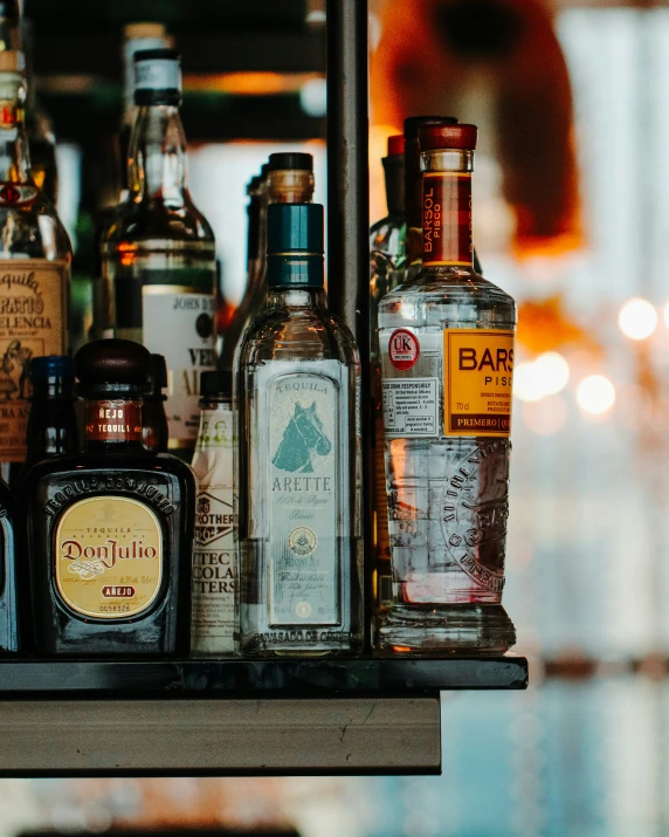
1. 0.2 m wide hole, the dark glass bottle at pixel column 111, row 525 pass or not
True or false?
true
2. 0.096 m wide hole, the barsol pisco bottle at pixel column 448, row 425 pass or not
True or false?
true
3. 0.15 m wide hole, the bottle with blue cap at pixel column 298, row 457 pass or not
True or false?
true
4. How long is the barsol pisco bottle at pixel column 448, row 425, measured along its longest visible side? Give it in metres. Round it.
roughly 0.3 m
5. Length of the bottle with blue cap at pixel column 298, row 457 (longest side)? Give it in metres. Round it.
roughly 0.3 m
6. Estimate how far the bottle with blue cap at pixel column 298, row 457 lies from the red bottle cap at pixel column 448, row 137 in the physical scene. Give it in metres. Round it.
roughly 0.2 m
7. Camera distance of the dark glass bottle at pixel column 111, row 525? Give it in metres. Round it.
roughly 1.3 m
